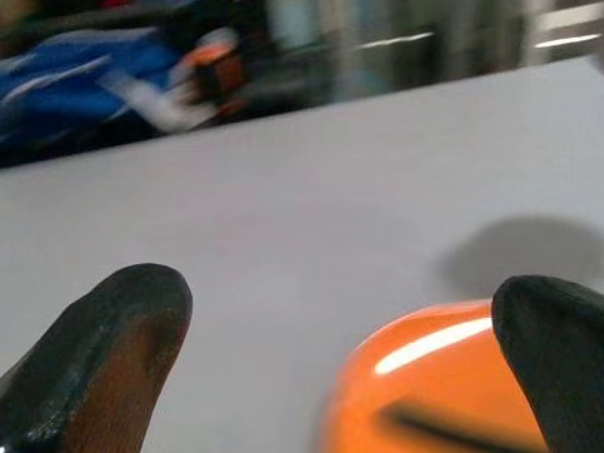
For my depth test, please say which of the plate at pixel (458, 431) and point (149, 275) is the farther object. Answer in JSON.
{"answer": "plate at pixel (458, 431)"}
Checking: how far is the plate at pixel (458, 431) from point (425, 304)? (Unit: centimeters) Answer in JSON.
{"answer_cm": 9.8}
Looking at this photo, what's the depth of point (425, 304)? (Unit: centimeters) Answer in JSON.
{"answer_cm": 32.7}
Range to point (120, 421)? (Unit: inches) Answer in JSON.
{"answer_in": 2.9}
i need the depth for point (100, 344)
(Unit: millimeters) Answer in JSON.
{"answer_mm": 68}
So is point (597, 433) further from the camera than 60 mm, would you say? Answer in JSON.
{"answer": true}
